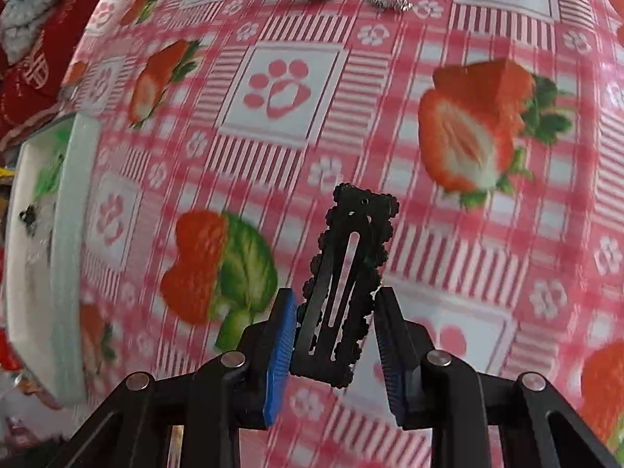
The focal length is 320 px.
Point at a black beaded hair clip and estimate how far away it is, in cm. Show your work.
Pixel: (345, 279)
Edges: (310, 277), (373, 294)
Size in the image = √((373 - 310)² + (294 - 277)²) = 65 px
Real size ≈ 2.5 cm
Distance = focal length · real size / size in the image = 320 · 2.5 / 65 = 12.3 cm
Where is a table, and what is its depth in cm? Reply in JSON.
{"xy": [499, 18], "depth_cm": 14.9}
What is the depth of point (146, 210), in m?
0.210
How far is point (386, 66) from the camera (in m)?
0.168
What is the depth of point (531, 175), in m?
0.135
